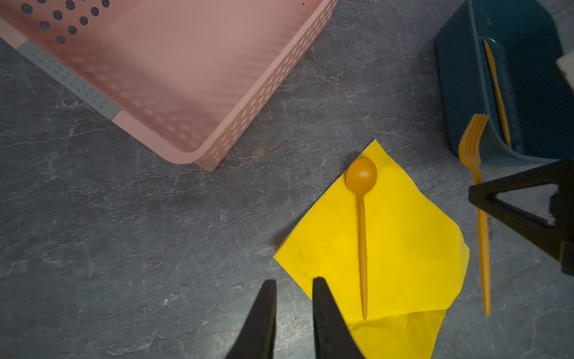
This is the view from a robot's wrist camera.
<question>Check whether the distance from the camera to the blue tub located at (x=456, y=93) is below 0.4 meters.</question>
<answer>Yes</answer>
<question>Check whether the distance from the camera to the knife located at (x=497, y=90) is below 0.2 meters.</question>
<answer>No</answer>
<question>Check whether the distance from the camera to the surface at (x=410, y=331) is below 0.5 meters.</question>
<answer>Yes</answer>
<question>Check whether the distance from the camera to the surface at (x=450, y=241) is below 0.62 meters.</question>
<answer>Yes</answer>
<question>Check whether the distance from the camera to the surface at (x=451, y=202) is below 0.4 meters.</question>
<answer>Yes</answer>
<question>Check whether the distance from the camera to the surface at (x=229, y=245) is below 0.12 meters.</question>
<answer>No</answer>
